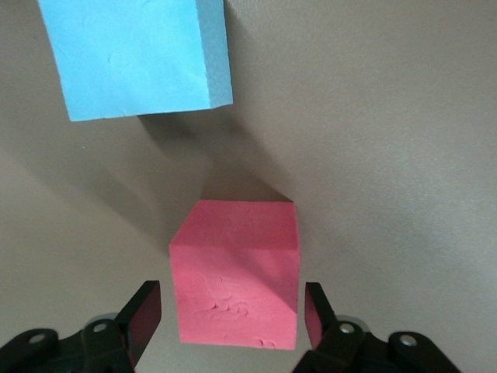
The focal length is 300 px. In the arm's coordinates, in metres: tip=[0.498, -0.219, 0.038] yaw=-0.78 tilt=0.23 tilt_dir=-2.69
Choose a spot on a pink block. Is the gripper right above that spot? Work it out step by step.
Pink block: at (235, 250)
Where the gripper would land: (232, 303)
Offset right in the image ≈ 0.004 m
Offset up in the image ≈ 0.040 m
Image right, in the arm's axes = (cos(yaw), sin(yaw)) = (cos(-0.78), sin(-0.78)) = (0.711, -0.703)
Image up, in the arm's axes = (-sin(yaw), cos(yaw)) = (0.703, 0.711)
Move = offset right × image right + offset up × image up = 0.004 × (0.711, -0.703) + 0.040 × (0.703, 0.711) = (0.031, 0.026) m
Target = tip + move = (0.498, -0.219) + (0.031, 0.026) = (0.529, -0.193) m
Distance to move = √(0.031² + 0.026²) = 0.040 m
Lined up (within 0.02 m)? 0.040 ≥ 0.02, so no
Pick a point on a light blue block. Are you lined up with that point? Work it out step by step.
Light blue block: at (133, 57)
Where the gripper would land: (232, 303)
Offset right in the image ≈ -0.032 m
Offset up in the image ≈ 0.123 m
Image right, in the arm's axes = (cos(yaw), sin(yaw)) = (cos(-0.78), sin(-0.78)) = (0.711, -0.703)
Image up, in the arm's axes = (-sin(yaw), cos(yaw)) = (0.703, 0.711)
Move = offset right × image right + offset up × image up = -0.032 × (0.711, -0.703) + 0.123 × (0.703, 0.711) = (0.064, 0.110) m
Target = tip + move = (0.498, -0.219) + (0.064, 0.110) = (0.562, -0.109) m
Distance to move = √(0.064² + 0.110²) = 0.127 m
Lined up (within 0.02 m)? 0.127 ≥ 0.02, so no
